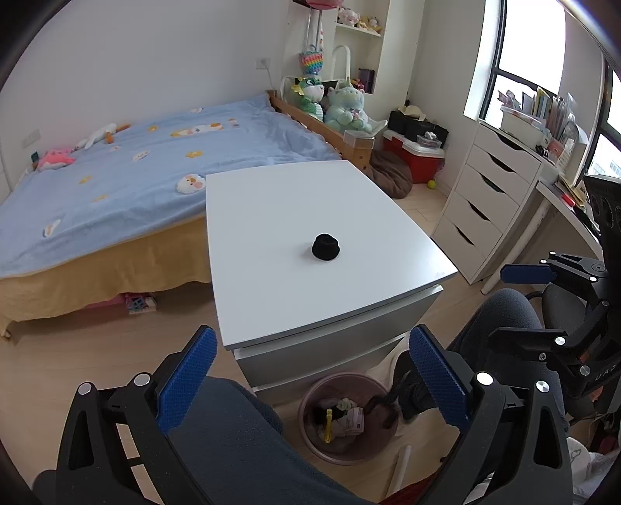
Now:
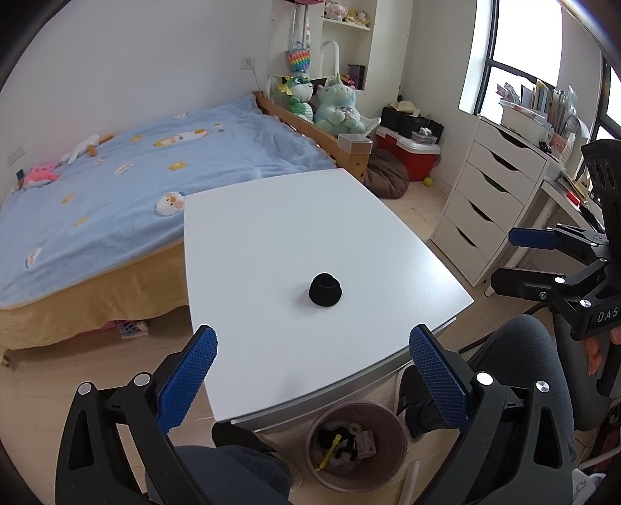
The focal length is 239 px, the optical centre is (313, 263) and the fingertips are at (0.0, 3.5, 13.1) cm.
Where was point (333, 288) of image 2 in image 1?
[332, 244]
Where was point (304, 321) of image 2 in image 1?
[306, 270]
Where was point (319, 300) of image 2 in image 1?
[320, 254]
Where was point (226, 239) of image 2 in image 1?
[244, 208]
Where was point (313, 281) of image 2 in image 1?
[316, 239]
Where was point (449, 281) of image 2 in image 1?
[436, 255]
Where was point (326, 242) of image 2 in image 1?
[329, 214]
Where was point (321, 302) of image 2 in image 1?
[322, 255]
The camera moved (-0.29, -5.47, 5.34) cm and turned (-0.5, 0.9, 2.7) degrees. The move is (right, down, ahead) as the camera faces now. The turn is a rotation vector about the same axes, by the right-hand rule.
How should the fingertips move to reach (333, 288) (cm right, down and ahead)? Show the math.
Match in image 1: (332, 244)
Lens distortion: small
Corrected for the turn = (332, 244) rotated by (0.5, -0.9, -2.7) degrees = (327, 241)
Shift in y = 241 - 288 = -47 px
Pixels from centre = 241 - 263 = -22 px
Depth = (focal length * move down - pixels from centre * move ahead) / shift = (239 * (-5.47) - (-22) * 5.34) / (-47) = (-1307.33 - (-117.48)) / (-47) = -1189.85 / (-47) = 25.3 cm
Right of the camera = (x - centre x) * depth / focal length = (333 - 313) * 25.3 / 239 = 2.1 cm
Down from the camera = (y - centre y) * depth / focal length = (288 - 263) * 25.3 / 239 = 2.6 cm
Offset = (right, down, depth) - fingertips = (2.1, 2.6, 25.3) - (0.0, 3.5, 13.1) = (2.1, -0.9, 12.2) cm
Is that point where the fingertips would close? no
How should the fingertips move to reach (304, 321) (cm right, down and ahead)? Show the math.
Match in image 1: (306, 270)
Lens distortion: small
Corrected for the turn = (306, 270) rotated by (0.5, -0.9, -2.7) degrees = (303, 268)
Shift in y = 268 - 321 = -53 px
Pixels from centre = 268 - 263 = 5 px
Depth = (focal length * move down - pixels from centre * move ahead) / shift = (239 * (-5.47) - 5 * 5.34) / (-53) = (-1307.33 - 26.7) / (-53) = -1334.03 / (-53) = 25.2 cm
Right of the camera = (x - centre x) * depth / focal length = (304 - 313) * 25.2 / 239 = -0.9 cm
Down from the camera = (y - centre y) * depth / focal length = (321 - 263) * 25.2 / 239 = 6.1 cm
Offset = (right, down, depth) - fingertips = (-0.9, 6.1, 25.2) - (0.0, 3.5, 13.1) = (-0.9, 2.6, 12.1) cm
Is that point where the fingertips would close? no
